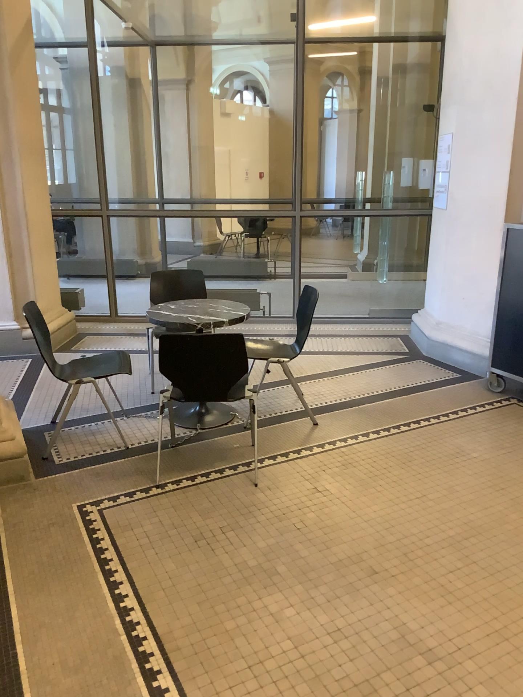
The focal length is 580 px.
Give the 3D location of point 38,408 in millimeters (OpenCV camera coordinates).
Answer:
(-1472, 448, 3838)

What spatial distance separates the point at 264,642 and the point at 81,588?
2.43 feet

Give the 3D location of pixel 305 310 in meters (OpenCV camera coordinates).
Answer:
(0.28, -0.19, 3.60)

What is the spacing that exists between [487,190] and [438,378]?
1461mm

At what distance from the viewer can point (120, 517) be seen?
2.67 m

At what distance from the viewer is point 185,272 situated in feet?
14.9

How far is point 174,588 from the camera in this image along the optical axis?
221 cm

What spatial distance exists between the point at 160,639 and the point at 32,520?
0.99 m

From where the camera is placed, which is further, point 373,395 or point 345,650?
point 373,395

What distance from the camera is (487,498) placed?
2793 mm

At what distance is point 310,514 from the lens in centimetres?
269

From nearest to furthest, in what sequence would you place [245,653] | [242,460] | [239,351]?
[245,653]
[239,351]
[242,460]

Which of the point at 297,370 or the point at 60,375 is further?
the point at 297,370

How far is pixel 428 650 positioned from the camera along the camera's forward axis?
192 cm

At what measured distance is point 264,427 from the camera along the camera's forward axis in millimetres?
3609

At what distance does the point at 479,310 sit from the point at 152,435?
2732 millimetres

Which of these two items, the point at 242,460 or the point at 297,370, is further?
the point at 297,370

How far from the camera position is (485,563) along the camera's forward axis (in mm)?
2334

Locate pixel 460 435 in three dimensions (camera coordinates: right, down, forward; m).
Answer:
(1.20, 0.57, 3.48)

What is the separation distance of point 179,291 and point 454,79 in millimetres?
2593

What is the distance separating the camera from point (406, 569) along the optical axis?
2.31 m

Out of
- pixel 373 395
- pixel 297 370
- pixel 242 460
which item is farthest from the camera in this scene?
pixel 297 370

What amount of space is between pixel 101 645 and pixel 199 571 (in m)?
0.47
